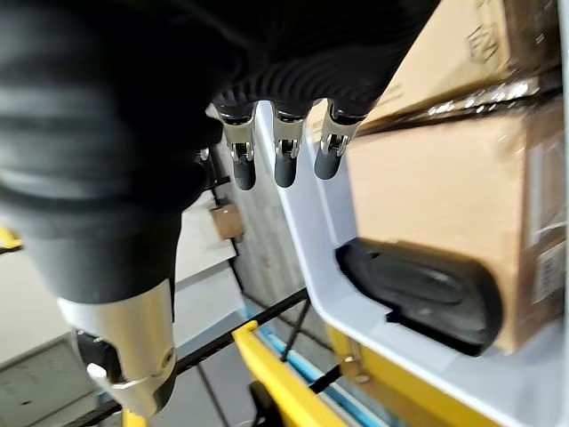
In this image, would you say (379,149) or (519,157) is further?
(379,149)

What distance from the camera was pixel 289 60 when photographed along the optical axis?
68 mm

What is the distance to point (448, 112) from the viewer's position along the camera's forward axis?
295 millimetres

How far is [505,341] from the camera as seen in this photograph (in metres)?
0.346

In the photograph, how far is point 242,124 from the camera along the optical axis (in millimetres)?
134

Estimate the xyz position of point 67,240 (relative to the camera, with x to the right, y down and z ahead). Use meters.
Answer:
(-0.038, 0.002, 0.052)

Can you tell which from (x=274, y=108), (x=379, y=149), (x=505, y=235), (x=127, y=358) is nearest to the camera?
(x=127, y=358)

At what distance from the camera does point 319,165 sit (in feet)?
0.532

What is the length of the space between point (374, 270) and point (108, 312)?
0.465 meters

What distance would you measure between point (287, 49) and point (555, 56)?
30.5cm

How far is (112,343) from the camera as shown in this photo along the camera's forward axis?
2.62 inches

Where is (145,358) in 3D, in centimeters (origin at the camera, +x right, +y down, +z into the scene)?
(-3.2, 3.3, 7.2)

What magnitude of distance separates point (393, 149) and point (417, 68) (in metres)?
0.110

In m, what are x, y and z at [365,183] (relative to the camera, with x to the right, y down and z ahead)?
(0.146, -0.068, 0.434)

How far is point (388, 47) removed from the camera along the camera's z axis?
0.226 ft

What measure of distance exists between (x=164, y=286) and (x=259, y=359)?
2.869 feet

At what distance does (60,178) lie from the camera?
0.154 ft

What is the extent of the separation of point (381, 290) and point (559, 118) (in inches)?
12.55

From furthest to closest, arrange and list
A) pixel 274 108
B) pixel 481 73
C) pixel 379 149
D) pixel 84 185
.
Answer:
pixel 379 149, pixel 481 73, pixel 274 108, pixel 84 185

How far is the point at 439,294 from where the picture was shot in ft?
1.237

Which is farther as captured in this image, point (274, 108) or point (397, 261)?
point (397, 261)

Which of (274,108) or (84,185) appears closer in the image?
(84,185)

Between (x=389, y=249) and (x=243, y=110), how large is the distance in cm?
38.0
